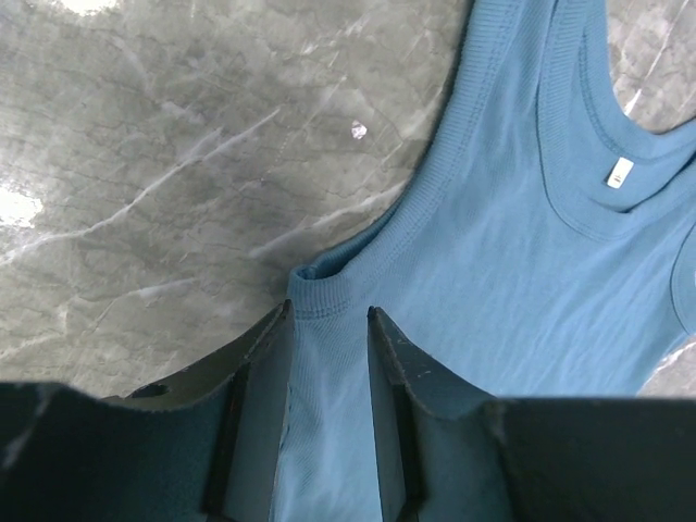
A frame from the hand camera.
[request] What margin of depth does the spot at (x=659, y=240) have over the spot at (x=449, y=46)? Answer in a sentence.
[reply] Taking the spot at (x=449, y=46) as the reference, the spot at (x=659, y=240) is farther away by 12.9 cm.
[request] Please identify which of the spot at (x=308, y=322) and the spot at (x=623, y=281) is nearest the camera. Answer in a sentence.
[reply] Looking at the spot at (x=308, y=322) and the spot at (x=623, y=281), the camera sits closer to the spot at (x=308, y=322).
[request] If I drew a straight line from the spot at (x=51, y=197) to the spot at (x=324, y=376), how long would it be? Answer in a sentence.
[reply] Going straight from the spot at (x=51, y=197) to the spot at (x=324, y=376) covers 13.9 cm.
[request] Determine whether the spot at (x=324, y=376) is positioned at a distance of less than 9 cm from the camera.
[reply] no
